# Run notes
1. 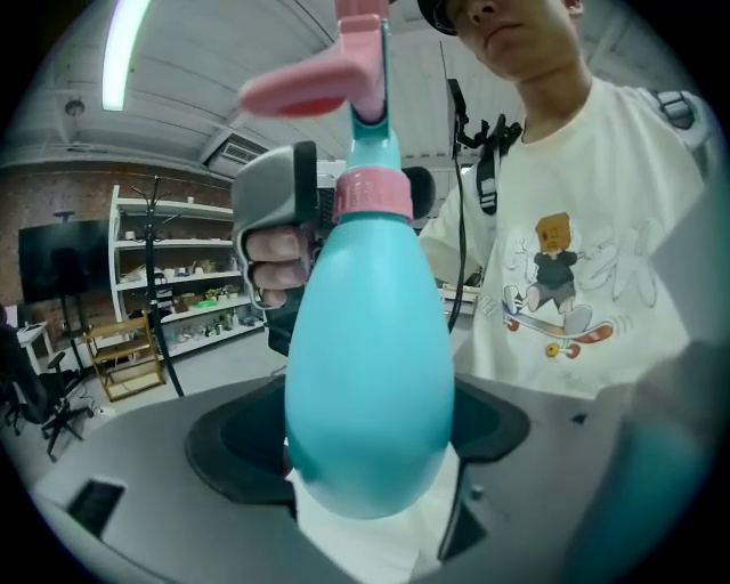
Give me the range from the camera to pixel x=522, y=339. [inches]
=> 6.7 inches
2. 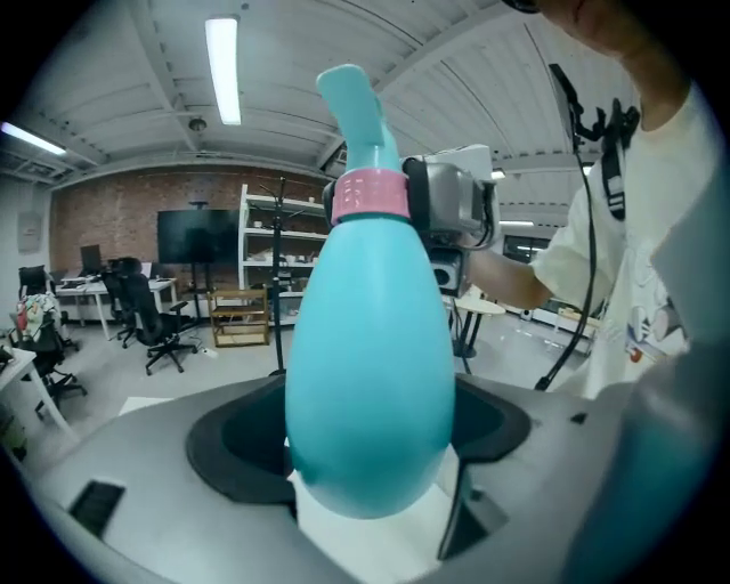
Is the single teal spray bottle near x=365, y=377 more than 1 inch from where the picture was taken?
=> yes
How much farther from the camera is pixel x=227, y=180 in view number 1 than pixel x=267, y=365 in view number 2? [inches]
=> 16.9 inches
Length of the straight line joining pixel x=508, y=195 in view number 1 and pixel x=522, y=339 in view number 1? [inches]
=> 7.9 inches
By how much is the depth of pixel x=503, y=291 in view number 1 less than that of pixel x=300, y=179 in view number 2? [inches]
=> 92.0 inches
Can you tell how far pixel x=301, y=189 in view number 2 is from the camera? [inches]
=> 101.9 inches
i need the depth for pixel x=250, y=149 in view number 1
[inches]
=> 64.0 inches
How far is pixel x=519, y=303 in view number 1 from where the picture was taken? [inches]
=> 6.9 inches
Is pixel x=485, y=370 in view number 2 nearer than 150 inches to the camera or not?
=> yes
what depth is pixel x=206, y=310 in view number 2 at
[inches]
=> 87.6 inches
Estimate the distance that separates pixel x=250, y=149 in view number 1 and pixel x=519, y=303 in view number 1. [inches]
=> 114.4 inches
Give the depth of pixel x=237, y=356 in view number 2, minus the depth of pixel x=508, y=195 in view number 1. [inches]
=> 57.2 inches
